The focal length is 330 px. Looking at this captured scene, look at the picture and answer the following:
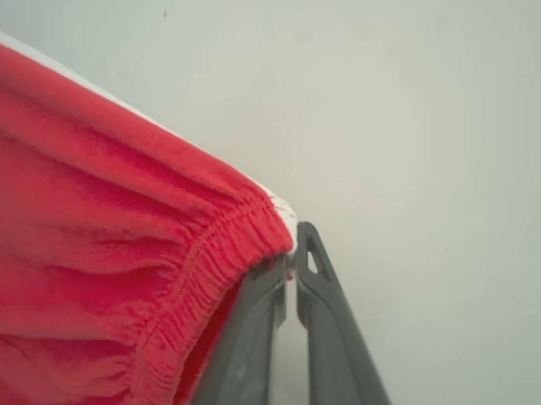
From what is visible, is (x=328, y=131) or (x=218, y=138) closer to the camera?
(x=328, y=131)

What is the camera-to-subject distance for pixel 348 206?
369 millimetres

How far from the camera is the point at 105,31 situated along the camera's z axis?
20.15 inches

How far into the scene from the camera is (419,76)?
306 millimetres

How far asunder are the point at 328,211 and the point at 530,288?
0.731 feet

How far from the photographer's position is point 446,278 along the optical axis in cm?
33.7

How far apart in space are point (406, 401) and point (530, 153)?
0.328 m

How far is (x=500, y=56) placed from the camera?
27.2cm

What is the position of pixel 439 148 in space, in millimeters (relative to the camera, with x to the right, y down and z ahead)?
(170, -55, 312)

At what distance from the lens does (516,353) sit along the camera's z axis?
320mm

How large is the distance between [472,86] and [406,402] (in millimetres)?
380

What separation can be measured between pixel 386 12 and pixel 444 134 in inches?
5.26

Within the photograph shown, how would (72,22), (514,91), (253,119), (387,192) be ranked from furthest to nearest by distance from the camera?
(72,22)
(253,119)
(387,192)
(514,91)

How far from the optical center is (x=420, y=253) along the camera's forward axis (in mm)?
344

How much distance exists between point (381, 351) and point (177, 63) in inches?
17.83

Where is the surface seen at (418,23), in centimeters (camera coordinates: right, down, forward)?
(14.2, -17.4, 29.6)

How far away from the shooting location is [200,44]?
1.344 ft

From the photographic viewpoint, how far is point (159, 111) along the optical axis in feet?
1.518

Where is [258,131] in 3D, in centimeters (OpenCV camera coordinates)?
(-1.5, -8.7, 39.9)

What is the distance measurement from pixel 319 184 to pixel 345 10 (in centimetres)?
18.7

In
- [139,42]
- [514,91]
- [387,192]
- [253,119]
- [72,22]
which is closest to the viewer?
[514,91]

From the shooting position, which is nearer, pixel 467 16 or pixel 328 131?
pixel 467 16

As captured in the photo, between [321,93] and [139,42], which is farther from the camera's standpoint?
[139,42]
